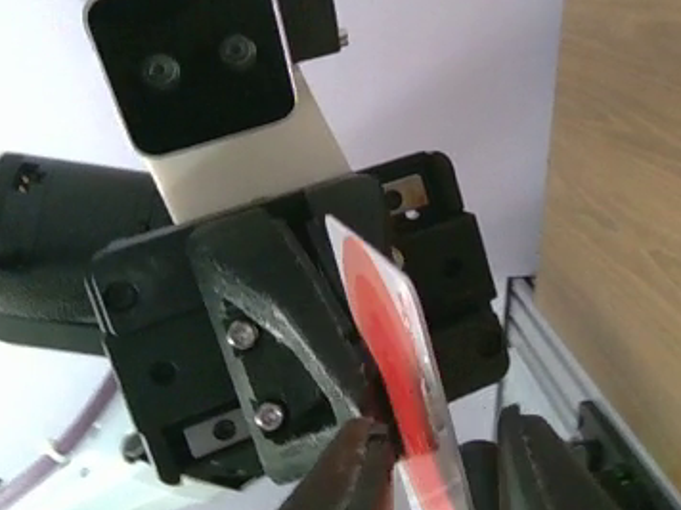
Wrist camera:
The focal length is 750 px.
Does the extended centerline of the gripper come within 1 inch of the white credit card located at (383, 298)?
yes
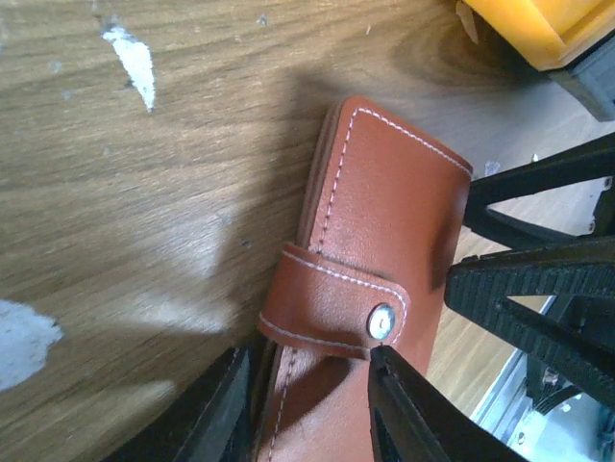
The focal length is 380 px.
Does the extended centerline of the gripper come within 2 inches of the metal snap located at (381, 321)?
yes
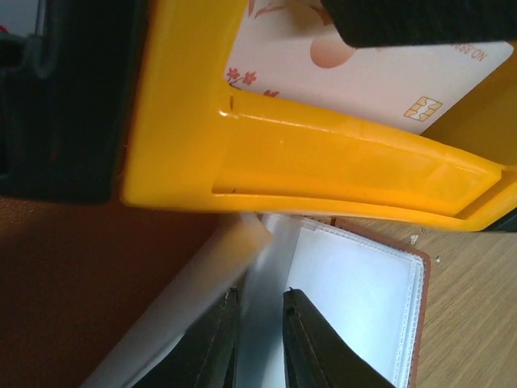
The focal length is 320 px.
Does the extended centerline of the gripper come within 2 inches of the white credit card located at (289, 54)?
no
